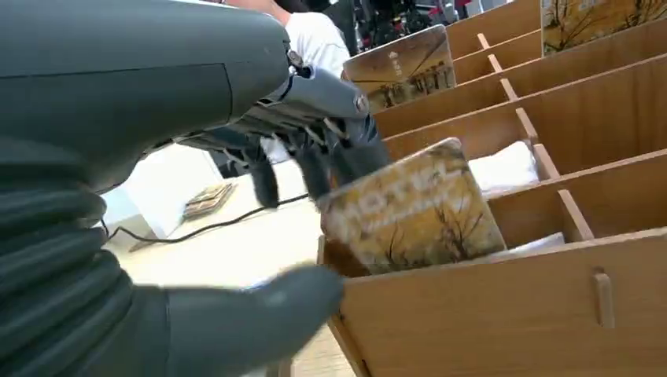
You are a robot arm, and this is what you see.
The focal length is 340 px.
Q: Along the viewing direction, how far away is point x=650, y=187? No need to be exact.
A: 11 centimetres
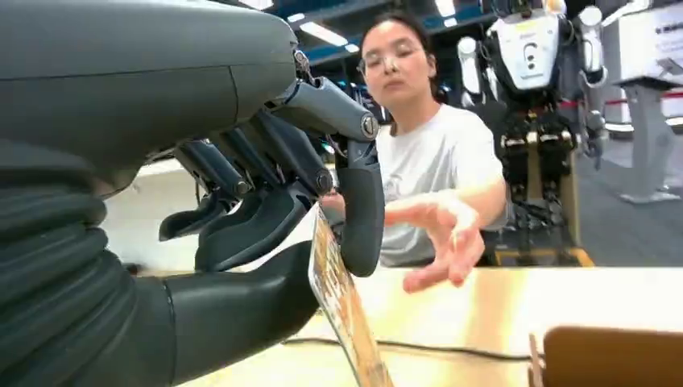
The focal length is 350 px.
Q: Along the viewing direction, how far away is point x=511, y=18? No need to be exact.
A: 197 centimetres
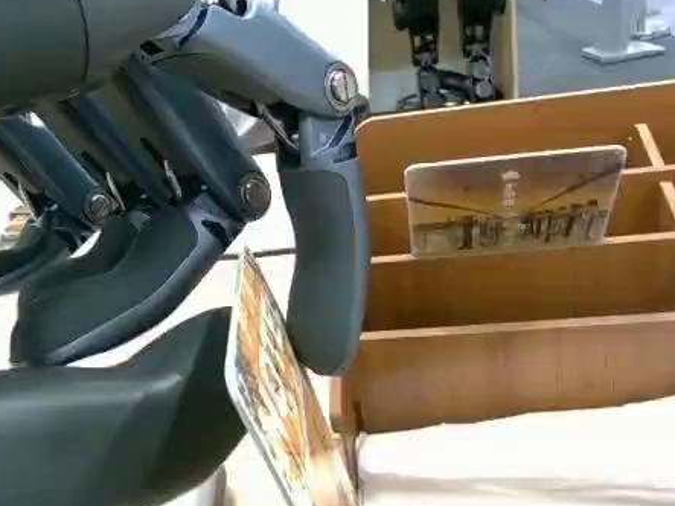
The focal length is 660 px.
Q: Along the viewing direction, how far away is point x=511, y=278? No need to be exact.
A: 20 centimetres
